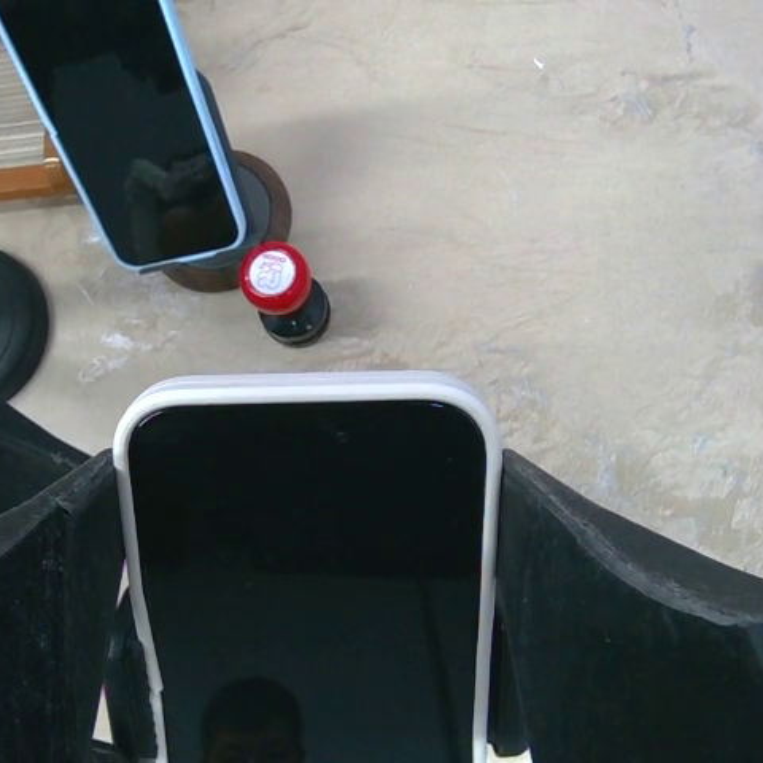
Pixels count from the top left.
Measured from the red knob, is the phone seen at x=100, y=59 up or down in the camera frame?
up
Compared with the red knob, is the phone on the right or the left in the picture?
left
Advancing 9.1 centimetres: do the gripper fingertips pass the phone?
no
